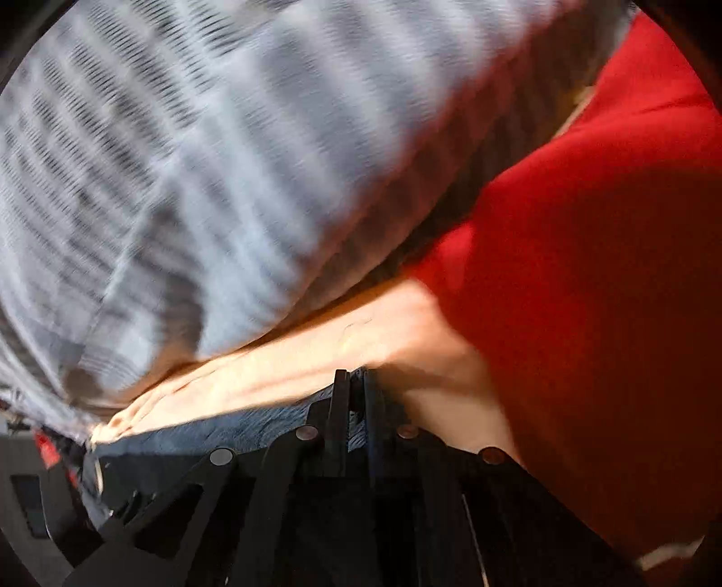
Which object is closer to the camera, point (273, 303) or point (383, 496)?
point (383, 496)

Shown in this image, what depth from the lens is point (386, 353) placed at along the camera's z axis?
130 mm

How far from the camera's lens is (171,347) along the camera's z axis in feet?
0.506

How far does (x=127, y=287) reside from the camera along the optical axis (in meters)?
0.106

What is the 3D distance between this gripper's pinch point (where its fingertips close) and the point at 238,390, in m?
0.085

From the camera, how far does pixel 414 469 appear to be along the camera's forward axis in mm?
67

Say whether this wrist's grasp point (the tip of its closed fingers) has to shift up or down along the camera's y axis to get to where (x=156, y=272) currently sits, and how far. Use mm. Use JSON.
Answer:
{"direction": "up", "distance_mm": 53}

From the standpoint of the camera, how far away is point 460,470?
0.212 ft

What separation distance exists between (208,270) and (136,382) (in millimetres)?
166

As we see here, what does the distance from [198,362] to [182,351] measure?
21mm

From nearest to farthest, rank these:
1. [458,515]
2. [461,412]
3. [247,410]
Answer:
[458,515] < [461,412] < [247,410]

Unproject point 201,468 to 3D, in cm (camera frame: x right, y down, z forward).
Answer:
(-4.5, 4.7, 6.1)

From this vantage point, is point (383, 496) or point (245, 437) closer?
point (383, 496)

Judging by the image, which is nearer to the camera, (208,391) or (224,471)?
(224,471)

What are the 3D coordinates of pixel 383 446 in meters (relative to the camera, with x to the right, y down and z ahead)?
(0.008, 0.041, 0.074)

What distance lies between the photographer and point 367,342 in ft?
0.449

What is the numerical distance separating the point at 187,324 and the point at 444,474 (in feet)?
0.491

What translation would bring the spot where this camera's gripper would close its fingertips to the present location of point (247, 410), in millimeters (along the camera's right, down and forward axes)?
(-66, 26, 20)

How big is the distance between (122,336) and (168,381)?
0.078m

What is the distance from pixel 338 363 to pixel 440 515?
0.321 feet

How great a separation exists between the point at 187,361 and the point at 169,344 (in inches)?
1.30

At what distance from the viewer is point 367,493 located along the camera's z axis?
63mm

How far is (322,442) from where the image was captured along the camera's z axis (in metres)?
0.078

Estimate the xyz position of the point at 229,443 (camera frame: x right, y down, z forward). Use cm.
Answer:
(-7.8, 8.4, 14.2)

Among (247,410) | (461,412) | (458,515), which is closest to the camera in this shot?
(458,515)

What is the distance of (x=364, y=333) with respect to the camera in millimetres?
140

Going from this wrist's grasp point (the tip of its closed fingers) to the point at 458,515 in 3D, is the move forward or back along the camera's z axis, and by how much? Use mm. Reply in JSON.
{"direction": "back", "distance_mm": 81}
